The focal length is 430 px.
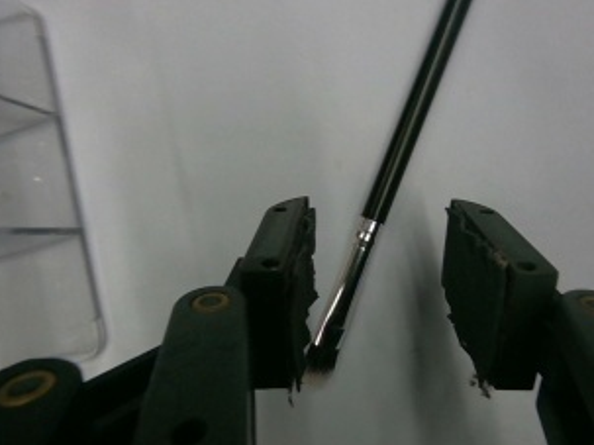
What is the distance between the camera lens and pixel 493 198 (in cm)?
12.1

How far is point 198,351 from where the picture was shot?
61 millimetres

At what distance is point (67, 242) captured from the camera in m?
0.154

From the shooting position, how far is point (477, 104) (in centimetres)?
12.3

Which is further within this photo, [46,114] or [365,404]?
[46,114]

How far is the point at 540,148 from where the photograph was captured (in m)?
0.118

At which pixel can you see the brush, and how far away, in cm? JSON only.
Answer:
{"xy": [414, 110], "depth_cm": 12.4}

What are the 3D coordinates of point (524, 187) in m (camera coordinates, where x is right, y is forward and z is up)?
(0.067, 0.118, 0.010)

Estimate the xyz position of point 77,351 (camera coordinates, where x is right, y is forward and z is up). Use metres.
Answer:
(-0.074, 0.153, -0.044)

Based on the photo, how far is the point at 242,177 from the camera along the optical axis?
14.2 centimetres

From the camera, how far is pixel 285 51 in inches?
5.48

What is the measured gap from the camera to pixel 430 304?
4.90 inches

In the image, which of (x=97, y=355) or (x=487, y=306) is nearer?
(x=487, y=306)

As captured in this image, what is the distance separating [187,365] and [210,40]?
12.0cm

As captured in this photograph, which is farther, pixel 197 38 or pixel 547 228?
pixel 197 38

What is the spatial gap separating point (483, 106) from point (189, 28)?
0.331 ft

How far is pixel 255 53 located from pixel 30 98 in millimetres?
84

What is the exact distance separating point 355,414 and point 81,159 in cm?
12.7
